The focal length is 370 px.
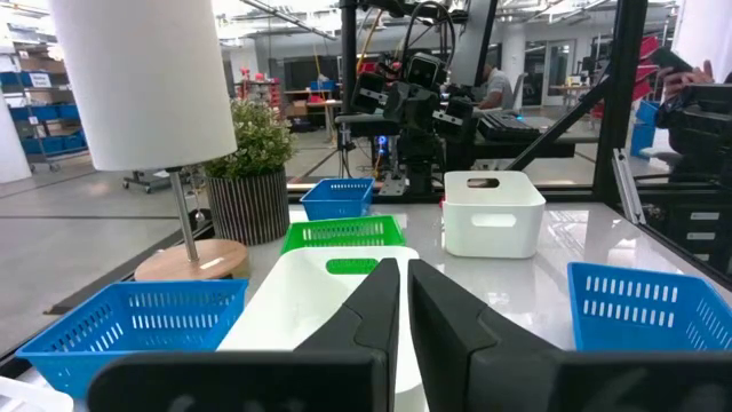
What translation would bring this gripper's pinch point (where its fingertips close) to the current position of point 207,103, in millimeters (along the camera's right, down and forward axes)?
(-188, -135, 295)

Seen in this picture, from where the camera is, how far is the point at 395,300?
0.077 meters

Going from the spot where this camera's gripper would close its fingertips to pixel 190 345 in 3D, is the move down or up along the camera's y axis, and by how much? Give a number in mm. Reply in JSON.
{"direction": "down", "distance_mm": 129}

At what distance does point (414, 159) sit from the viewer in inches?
30.60

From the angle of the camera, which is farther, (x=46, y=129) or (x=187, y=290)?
(x=46, y=129)

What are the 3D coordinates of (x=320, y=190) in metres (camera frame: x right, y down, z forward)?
(-0.099, -0.039, 0.764)

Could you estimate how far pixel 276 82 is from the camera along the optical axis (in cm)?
406.1

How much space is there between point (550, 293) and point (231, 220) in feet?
1.578

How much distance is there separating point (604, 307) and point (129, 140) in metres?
0.518

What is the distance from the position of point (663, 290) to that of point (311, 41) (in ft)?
13.798

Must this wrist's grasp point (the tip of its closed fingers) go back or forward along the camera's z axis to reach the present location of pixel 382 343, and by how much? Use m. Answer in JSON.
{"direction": "back", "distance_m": 0.051}

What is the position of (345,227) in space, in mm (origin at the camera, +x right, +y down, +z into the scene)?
(-33, 25, 523)

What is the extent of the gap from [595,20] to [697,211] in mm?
3562

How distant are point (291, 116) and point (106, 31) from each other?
12.963ft

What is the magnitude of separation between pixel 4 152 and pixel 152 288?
477.4 centimetres

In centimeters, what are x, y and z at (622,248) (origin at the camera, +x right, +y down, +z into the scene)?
(38.9, 6.0, 56.3)

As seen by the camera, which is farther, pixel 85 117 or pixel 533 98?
pixel 533 98

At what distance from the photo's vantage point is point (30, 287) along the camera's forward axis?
1.898 metres

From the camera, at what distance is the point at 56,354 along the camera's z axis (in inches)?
11.48

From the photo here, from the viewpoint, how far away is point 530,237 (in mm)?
537

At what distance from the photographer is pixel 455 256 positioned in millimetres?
563

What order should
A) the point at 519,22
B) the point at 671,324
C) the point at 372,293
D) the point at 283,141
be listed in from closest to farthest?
the point at 372,293, the point at 671,324, the point at 283,141, the point at 519,22

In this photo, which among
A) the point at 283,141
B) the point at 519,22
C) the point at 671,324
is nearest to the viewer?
the point at 671,324

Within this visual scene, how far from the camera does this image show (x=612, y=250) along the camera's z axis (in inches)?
22.05

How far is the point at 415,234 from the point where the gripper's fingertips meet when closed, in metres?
0.545

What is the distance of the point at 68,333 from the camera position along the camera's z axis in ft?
1.106

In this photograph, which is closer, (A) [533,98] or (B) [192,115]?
(B) [192,115]
